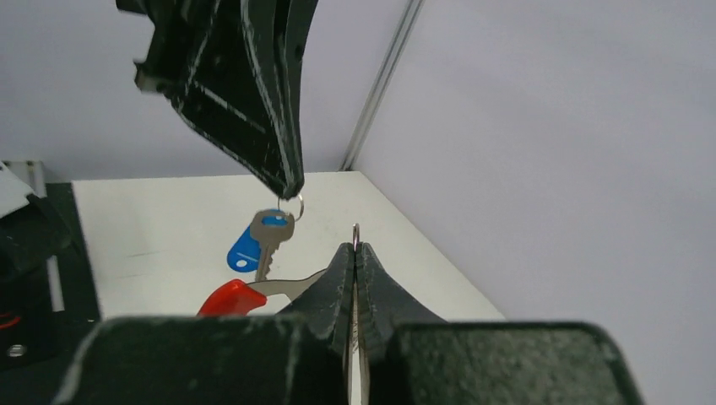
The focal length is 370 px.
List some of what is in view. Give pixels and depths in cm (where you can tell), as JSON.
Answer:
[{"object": "keys", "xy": [270, 233], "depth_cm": 19.8}, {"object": "blue tag", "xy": [247, 246]}]

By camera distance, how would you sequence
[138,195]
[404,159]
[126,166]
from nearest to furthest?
[138,195]
[126,166]
[404,159]

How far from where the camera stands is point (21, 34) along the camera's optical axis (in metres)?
0.540

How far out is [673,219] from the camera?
1.896ft

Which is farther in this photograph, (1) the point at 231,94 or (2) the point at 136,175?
(2) the point at 136,175

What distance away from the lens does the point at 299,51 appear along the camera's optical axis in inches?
8.12

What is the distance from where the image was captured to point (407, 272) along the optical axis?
79.4cm

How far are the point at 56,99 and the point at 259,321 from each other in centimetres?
78.9

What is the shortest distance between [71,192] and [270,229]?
0.618m

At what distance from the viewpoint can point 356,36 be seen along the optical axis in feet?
2.836

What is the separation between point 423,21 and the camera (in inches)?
34.86

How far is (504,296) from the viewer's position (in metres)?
0.801

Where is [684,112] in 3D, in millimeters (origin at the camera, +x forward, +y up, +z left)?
(558, 144, -503)

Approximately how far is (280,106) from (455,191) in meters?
0.727

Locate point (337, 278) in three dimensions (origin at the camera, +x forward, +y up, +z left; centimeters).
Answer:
(10.2, -2.1, 0.6)

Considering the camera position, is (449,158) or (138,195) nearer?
(138,195)

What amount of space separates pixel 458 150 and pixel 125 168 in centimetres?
72.5

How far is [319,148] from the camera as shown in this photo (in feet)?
3.352
